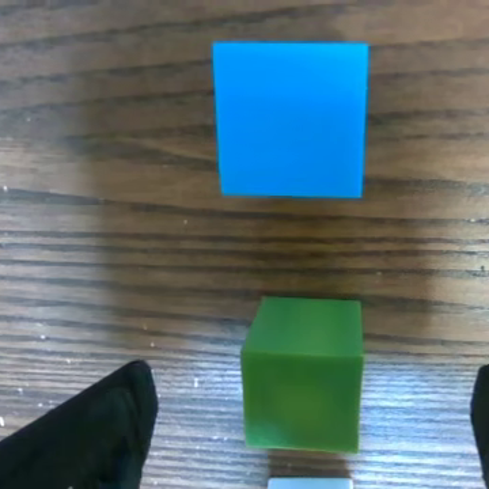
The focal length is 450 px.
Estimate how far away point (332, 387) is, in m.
0.094
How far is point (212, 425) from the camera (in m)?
0.132
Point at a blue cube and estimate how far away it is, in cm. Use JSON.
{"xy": [291, 118], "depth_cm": 7.5}
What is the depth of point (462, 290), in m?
0.113
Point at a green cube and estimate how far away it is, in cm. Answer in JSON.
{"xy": [302, 356], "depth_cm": 9.2}
